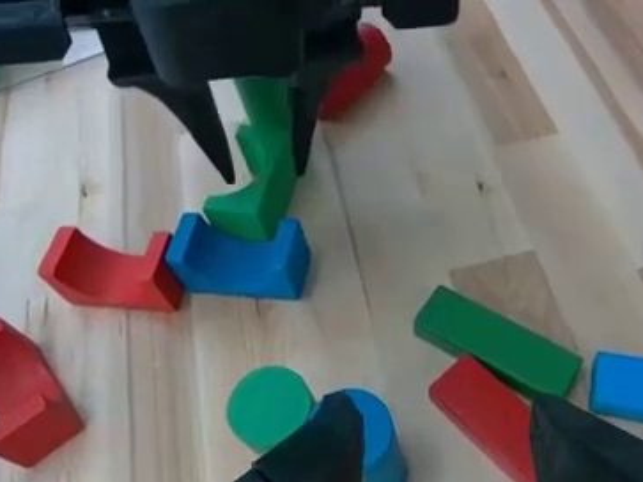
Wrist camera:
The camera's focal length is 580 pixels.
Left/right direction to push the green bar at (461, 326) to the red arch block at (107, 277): left.
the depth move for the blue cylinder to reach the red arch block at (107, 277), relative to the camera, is farther
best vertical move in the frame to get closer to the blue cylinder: down
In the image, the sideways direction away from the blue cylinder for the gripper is right.
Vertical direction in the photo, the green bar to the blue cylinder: down.
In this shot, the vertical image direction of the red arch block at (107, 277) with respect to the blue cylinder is up.
